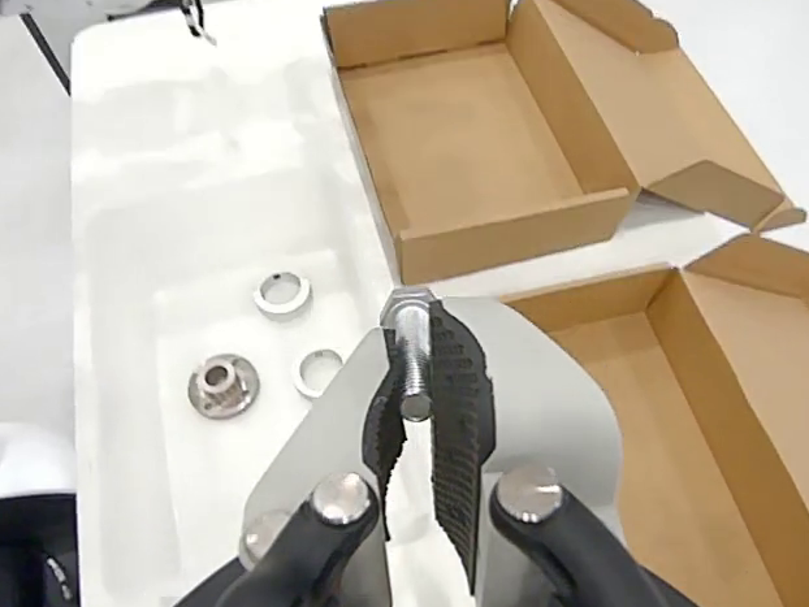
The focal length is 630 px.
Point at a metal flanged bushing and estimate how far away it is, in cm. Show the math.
Pixel: (220, 385)
Opposite edges: (196, 408), (251, 365)
Span in pixels = √((251 - 196)² + (408 - 365)²) = 70 px
Physical span ≈ 5.4 cm
Depth = focal length · physical span / span in pixels = 630 · 5.4 / 70 = 48.6 cm
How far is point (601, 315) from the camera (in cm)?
54.1
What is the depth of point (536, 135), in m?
0.657
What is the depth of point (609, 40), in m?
0.756
